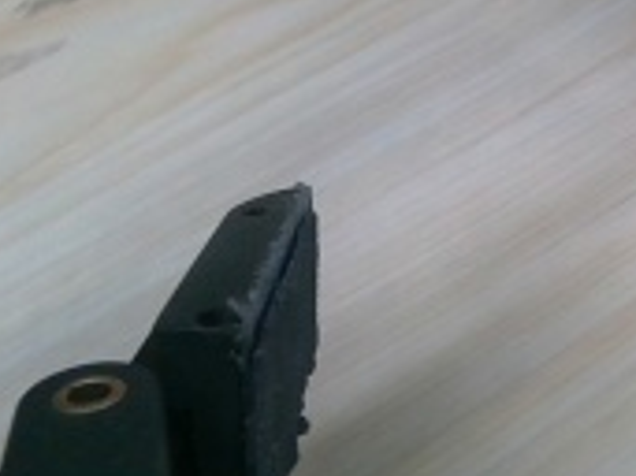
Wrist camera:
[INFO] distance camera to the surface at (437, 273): 15.7 centimetres
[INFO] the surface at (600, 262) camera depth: 15.8 centimetres
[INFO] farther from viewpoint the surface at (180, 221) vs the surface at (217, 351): The surface at (180, 221)
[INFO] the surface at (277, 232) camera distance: 9.1 centimetres
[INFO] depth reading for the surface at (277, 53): 17.5 centimetres
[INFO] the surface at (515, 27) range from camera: 17.9 centimetres
